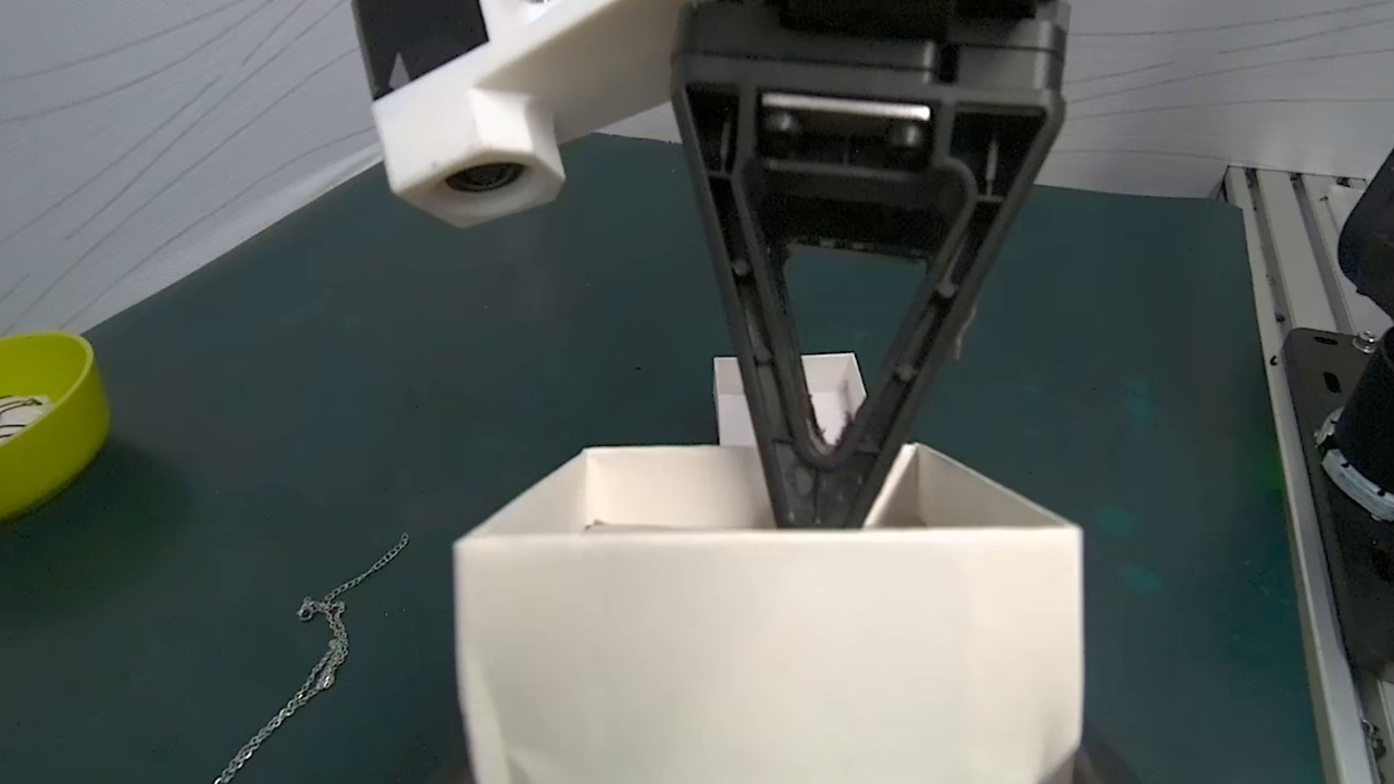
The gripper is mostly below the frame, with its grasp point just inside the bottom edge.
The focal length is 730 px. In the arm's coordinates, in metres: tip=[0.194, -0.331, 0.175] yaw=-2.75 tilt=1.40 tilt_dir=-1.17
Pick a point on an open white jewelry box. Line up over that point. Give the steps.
Open white jewelry box: pixel (766, 673)
Where the gripper would land: (765, 766)
Gap right in the picture ≈ 0.002 m
Gap up in the picture ≈ -0.005 m (measured parallel to the ground, though from here the point appears above the landing spot)
Picture right, in the arm's axes = (cos(yaw), sin(yaw)) = (cos(-2.75), sin(-2.75)) = (-0.924, -0.382)
Picture up, in the arm's axes = (-sin(yaw), cos(yaw)) = (0.382, -0.924)
Move = gap right × picture right + gap up × picture up = 0.002 × (-0.924, -0.382) + (-0.005) × (0.382, -0.924) = (-0.004, 0.004) m
New position = tip + move = (0.194, -0.331) + (-0.004, 0.004) = (0.190, -0.327) m
Distance to move = √((-0.004)² + 0.004²) = 0.006 m
Lined up to begin with (within 0.02 m)? 0.006 < 0.02, so yes
